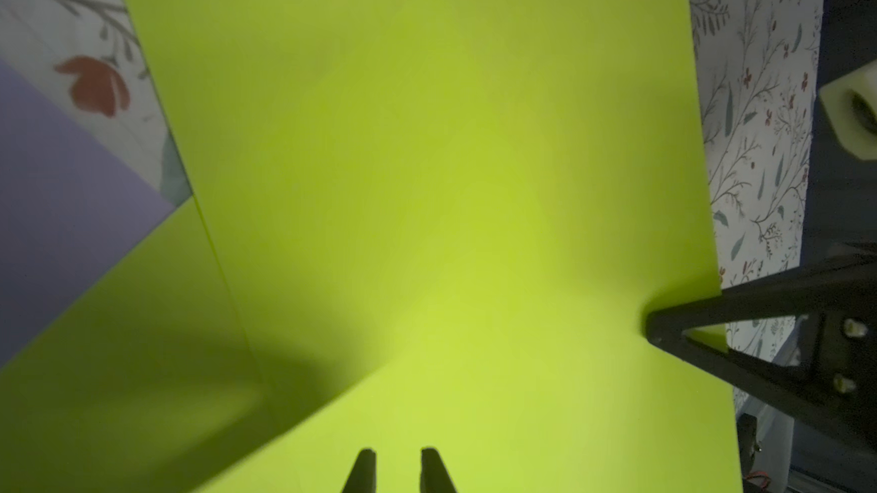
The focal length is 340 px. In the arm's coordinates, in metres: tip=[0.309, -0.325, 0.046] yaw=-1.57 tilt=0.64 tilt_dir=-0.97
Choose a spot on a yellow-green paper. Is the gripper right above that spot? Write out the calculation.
Yellow-green paper: pixel (437, 138)
Spot straight below the gripper: (354, 419)
Gap right in the image ≈ 0.029 m
Gap up in the image ≈ 0.091 m
Image right, in the arm's axes = (cos(yaw), sin(yaw)) = (cos(-1.57), sin(-1.57)) = (0.001, -1.000)
Image up, in the arm's axes = (-sin(yaw), cos(yaw)) = (1.000, 0.001)
Move = gap right × image right + gap up × image up = 0.029 × (0.001, -1.000) + 0.091 × (1.000, 0.001) = (0.091, -0.029) m
New position = tip + move = (0.309, -0.325) + (0.091, -0.029) = (0.400, -0.354) m
Distance to move = √(0.091² + (-0.029)²) = 0.096 m
Lined up (within 0.02 m)? 0.096 ≥ 0.02, so no
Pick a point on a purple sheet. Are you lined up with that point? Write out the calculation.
Purple sheet: pixel (33, 209)
Spot straight below the gripper: (354, 419)
Gap right in the image ≈ -0.074 m
Gap up in the image ≈ 0.066 m
Image right, in the arm's axes = (cos(yaw), sin(yaw)) = (cos(-1.57), sin(-1.57)) = (0.001, -1.000)
Image up, in the arm's axes = (-sin(yaw), cos(yaw)) = (1.000, 0.001)
Move = gap right × image right + gap up × image up = -0.074 × (0.001, -1.000) + 0.066 × (1.000, 0.001) = (0.066, 0.074) m
New position = tip + move = (0.309, -0.325) + (0.066, 0.074) = (0.375, -0.251) m
Distance to move = √(0.066² + 0.074²) = 0.099 m
Lined up (within 0.02 m)? 0.099 ≥ 0.02, so no
